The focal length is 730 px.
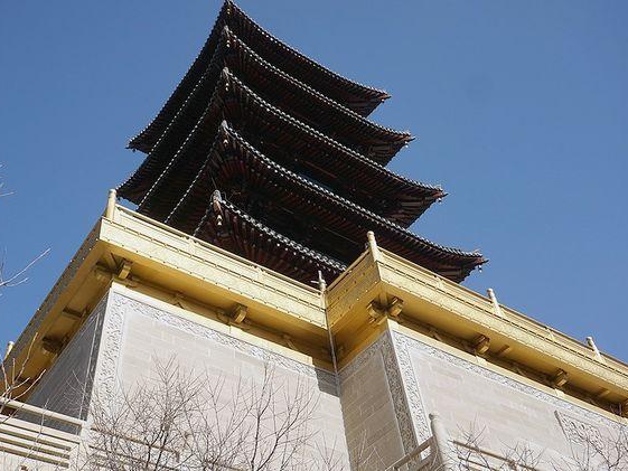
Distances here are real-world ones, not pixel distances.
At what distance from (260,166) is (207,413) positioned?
11983 millimetres

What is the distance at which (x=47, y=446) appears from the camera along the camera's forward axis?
8744mm

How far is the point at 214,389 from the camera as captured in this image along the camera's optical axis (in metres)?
11.6

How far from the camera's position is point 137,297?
1240 centimetres

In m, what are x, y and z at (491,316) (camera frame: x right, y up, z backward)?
(3.58, -1.62, -14.92)

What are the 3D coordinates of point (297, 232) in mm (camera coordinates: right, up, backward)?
(-528, 106, -22951)

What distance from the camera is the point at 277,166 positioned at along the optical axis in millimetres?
22301

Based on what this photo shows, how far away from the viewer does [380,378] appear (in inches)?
504

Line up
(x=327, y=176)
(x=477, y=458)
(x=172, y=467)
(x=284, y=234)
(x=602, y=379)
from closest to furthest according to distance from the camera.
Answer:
(x=172, y=467), (x=477, y=458), (x=602, y=379), (x=284, y=234), (x=327, y=176)

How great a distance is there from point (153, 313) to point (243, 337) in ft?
5.80

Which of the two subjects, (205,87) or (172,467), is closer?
(172,467)

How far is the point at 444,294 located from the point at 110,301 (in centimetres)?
640

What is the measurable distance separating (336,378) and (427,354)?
5.81 ft

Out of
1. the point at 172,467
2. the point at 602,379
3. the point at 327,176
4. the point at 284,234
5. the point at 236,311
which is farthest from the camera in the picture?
the point at 327,176

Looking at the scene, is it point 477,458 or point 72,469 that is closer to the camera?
point 72,469

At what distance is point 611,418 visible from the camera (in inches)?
634

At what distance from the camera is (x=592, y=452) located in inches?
566

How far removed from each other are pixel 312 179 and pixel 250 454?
1704 cm

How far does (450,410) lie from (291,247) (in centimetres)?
828

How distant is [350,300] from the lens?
46.0 ft

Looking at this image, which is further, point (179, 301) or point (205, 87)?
point (205, 87)

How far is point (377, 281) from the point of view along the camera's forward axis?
1346cm

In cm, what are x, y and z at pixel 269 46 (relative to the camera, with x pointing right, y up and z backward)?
(-197, 833, -3223)
